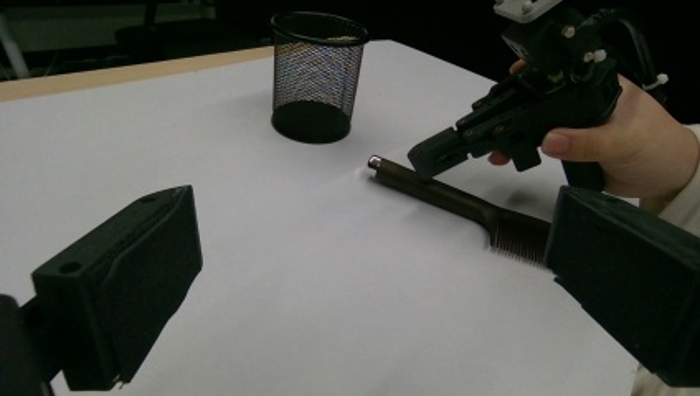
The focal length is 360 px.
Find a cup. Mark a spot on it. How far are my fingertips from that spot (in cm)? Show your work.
Where the fingertips would meet: at (381, 204), depth: about 11.2 cm
Cup: at (307, 103), depth: about 32.6 cm
Forward = object depth - fingertip depth = 32.6 - 11.2 = 21.4 cm
Right of the fingertips: about -4.8 cm
Down from the fingertips: about -8.8 cm
Distance = sqrt(forward^2 + right^2 + down^2) = sqrt(21.4^2 + (-4.8)^2 + (-8.8)^2) = 23.6 cm
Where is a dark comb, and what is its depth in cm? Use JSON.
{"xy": [519, 233], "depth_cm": 28.0}
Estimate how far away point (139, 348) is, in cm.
7.0
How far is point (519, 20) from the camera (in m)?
0.218
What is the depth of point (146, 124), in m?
0.335
